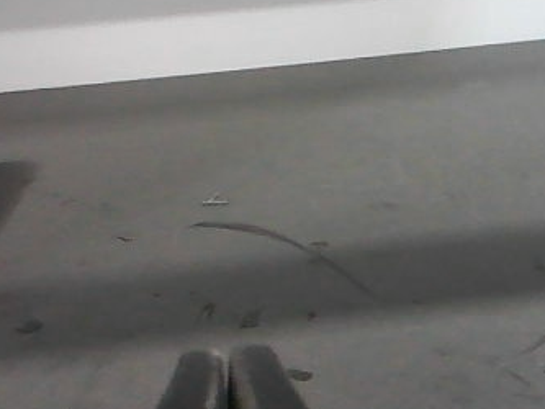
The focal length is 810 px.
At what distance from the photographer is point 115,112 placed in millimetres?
832

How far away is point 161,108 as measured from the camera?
2.744 ft

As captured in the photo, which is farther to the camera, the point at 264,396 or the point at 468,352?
the point at 468,352

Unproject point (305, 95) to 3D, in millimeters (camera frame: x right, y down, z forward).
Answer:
(35, -115, 853)

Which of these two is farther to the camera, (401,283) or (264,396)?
(401,283)

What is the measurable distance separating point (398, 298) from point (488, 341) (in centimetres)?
6.1

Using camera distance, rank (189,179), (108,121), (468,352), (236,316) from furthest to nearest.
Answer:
(108,121) > (189,179) > (236,316) > (468,352)

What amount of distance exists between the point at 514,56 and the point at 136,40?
434 millimetres

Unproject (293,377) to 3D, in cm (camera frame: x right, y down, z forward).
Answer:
(1.1, 8.8, 41.4)

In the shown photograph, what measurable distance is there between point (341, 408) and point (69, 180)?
0.36m

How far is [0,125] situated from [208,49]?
0.26 metres

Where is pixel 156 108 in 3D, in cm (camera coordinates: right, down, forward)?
(-12.1, -10.0, 83.7)

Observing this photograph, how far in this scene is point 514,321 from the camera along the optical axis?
1.489 feet

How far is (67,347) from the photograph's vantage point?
17.60 inches

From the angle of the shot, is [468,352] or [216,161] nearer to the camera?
[468,352]

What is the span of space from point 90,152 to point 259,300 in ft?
1.01

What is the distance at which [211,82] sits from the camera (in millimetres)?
919

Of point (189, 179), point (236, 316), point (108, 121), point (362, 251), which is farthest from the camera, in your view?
point (108, 121)

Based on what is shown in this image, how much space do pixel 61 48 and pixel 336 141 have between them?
0.38 meters

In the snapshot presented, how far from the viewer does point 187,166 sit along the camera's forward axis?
0.69 metres

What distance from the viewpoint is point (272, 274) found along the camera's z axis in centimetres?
51.2

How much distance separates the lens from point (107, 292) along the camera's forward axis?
19.71 inches

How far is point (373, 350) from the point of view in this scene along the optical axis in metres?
0.43
